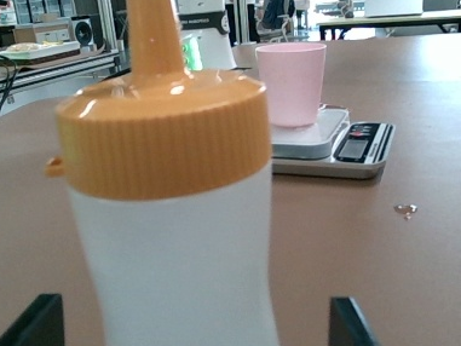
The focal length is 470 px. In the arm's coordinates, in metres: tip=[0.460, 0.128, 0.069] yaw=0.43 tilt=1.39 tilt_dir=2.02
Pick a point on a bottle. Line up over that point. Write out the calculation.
Bottle: pixel (165, 143)
Going straight down, the gripper lands: below the image
Error right in the image ≈ 0.005 m
Error up in the image ≈ -0.050 m, after correcting for the viewing angle (in raw pixels, the point is above the landing spot)
Image right, in the arm's axes = (cos(yaw), sin(yaw)) = (cos(0.43), sin(0.43)) = (0.909, 0.417)
Image up, in the arm's axes = (-sin(yaw), cos(yaw)) = (-0.417, 0.909)
Move = error right * image right + error up * image up = 0.005 * (0.909, 0.417) + (-0.050) * (-0.417, 0.909) = (0.025, -0.043) m
Target = tip + move = (0.460, 0.128) + (0.025, -0.043) = (0.485, 0.085) m
Length of the move = sqrt(0.025^2 + (-0.043)^2) = 0.050 m
Lined up already (within 0.02 m)? 0.050 >= 0.02, so no
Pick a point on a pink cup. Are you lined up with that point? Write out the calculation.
Pink cup: pixel (292, 68)
Going straight down, the gripper lands: below the image
Error right in the image ≈ 0.080 m
Error up in the image ≈ 0.337 m
Image right, in the arm's axes = (cos(yaw), sin(yaw)) = (cos(0.43), sin(0.43)) = (0.909, 0.417)
Image up, in the arm's axes = (-sin(yaw), cos(yaw)) = (-0.417, 0.909)
Move = error right * image right + error up * image up = 0.080 * (0.909, 0.417) + 0.337 * (-0.417, 0.909) = (-0.068, 0.340) m
Target = tip + move = (0.460, 0.128) + (-0.068, 0.340) = (0.392, 0.468) m
Length of the move = sqrt((-0.068)^2 + 0.340^2) = 0.347 m
Lined up (within 0.02 m)? 0.347 >= 0.02, so no
